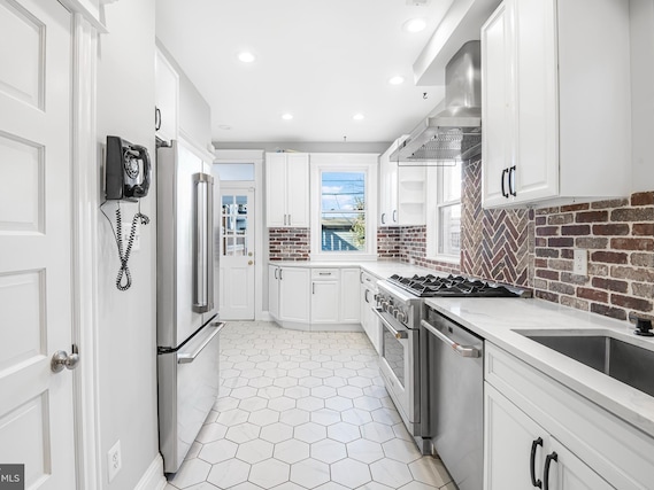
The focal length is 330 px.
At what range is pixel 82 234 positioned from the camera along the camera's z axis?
1083 mm

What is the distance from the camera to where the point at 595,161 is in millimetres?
1355

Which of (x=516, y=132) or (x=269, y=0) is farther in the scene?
(x=269, y=0)

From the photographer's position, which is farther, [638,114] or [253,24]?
[253,24]

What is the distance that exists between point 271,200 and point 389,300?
275 cm

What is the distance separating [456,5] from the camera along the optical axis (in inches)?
77.4

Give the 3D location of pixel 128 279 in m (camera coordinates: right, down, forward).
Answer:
(-0.83, 0.14, 1.33)

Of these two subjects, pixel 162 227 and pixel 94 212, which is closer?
pixel 94 212

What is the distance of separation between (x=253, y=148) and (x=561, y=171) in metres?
4.22

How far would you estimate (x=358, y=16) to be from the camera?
2105 millimetres

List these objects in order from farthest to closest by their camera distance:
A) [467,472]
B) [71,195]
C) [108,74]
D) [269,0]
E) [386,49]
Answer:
1. [386,49]
2. [269,0]
3. [467,472]
4. [108,74]
5. [71,195]

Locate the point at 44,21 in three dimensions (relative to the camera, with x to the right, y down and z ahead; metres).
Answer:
(-0.84, -0.67, 0.94)

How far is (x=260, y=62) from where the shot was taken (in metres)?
2.62

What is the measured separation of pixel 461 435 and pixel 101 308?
164cm

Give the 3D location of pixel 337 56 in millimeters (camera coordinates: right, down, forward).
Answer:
(75, -1469, 2567)

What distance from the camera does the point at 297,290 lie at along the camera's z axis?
4369 millimetres

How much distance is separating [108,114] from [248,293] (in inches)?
151

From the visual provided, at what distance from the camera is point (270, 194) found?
4616mm

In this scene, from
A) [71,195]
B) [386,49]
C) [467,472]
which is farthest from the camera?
[386,49]

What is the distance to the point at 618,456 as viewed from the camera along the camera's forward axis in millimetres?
768

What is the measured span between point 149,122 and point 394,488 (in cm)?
221

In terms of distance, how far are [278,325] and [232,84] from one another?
10.2 feet

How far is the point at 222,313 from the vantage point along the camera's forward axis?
482 centimetres
